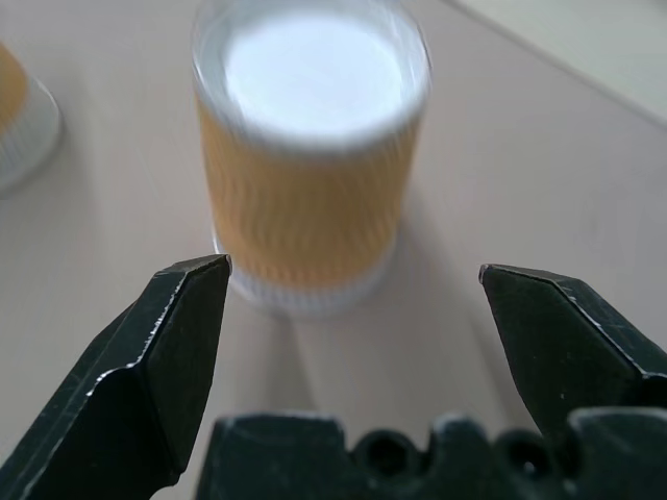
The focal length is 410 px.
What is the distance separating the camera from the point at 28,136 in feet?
0.568

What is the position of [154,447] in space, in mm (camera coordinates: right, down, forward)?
(-27, 31, 63)

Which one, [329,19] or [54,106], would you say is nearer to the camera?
[329,19]

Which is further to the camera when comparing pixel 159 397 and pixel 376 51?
pixel 376 51

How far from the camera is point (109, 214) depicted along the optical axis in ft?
0.529

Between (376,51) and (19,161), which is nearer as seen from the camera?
(376,51)

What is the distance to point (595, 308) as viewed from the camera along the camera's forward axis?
0.226 ft

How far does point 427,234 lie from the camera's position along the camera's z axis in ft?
0.523

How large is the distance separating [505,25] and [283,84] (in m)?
0.205

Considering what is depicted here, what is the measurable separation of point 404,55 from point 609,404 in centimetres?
9.3

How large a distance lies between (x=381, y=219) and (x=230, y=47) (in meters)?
0.063

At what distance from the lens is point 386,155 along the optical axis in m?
0.106

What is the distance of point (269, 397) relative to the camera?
0.440ft

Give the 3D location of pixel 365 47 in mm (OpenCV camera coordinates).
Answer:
(10, -54, 110)

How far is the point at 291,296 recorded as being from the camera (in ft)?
0.470

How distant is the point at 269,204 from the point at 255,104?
26mm

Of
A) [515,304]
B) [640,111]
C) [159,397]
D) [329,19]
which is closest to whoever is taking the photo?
[159,397]

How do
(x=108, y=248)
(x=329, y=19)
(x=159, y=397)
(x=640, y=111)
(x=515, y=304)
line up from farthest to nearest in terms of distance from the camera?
(x=640, y=111)
(x=108, y=248)
(x=329, y=19)
(x=515, y=304)
(x=159, y=397)

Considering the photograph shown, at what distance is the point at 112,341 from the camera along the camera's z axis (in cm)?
6.1

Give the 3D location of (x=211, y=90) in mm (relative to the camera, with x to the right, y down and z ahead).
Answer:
(-28, -38, 100)

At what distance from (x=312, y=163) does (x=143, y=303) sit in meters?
0.050

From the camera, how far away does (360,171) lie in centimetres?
10.4

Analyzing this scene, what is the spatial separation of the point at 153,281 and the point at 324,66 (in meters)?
0.069
